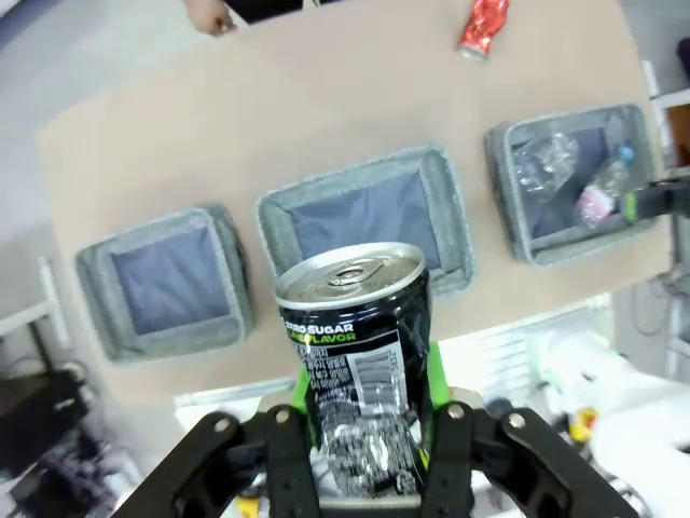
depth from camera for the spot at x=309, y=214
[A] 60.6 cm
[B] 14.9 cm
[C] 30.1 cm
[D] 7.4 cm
[A]

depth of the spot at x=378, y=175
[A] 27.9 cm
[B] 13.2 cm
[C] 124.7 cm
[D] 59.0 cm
[D]

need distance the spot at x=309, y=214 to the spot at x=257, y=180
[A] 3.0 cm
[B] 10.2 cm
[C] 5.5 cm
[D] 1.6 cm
[B]

